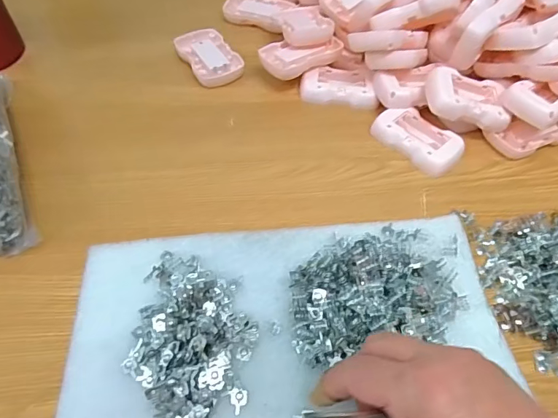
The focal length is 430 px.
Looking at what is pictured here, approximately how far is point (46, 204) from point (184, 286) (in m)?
0.152

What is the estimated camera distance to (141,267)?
0.326m

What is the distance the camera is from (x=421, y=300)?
305 millimetres

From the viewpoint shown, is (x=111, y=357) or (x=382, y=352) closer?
(x=382, y=352)

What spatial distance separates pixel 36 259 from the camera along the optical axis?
339 millimetres

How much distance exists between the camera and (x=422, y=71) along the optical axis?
45.4 centimetres

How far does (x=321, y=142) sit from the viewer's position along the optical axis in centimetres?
42.5

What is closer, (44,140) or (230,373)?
(230,373)

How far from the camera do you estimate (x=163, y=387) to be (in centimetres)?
27.0

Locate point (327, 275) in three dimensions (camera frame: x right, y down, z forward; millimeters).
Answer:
(35, 47, 301)

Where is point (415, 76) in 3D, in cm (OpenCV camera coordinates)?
(14.6, -14.2, 45.5)

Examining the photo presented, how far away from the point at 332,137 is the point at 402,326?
8.27 inches

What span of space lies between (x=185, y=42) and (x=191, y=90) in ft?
0.234

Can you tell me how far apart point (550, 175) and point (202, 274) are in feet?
1.152

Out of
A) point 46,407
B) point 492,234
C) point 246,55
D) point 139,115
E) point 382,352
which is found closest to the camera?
point 382,352

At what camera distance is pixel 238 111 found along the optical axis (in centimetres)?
45.1

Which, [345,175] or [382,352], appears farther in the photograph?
[345,175]

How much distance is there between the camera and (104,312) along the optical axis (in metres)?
0.301

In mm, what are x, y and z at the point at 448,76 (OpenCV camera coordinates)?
(165, -129, 412)

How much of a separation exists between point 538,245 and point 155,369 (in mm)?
314

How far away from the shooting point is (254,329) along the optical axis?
0.301m

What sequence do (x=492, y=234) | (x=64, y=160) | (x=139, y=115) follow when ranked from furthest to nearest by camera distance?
(x=139, y=115) > (x=64, y=160) > (x=492, y=234)

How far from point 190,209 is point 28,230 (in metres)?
0.129
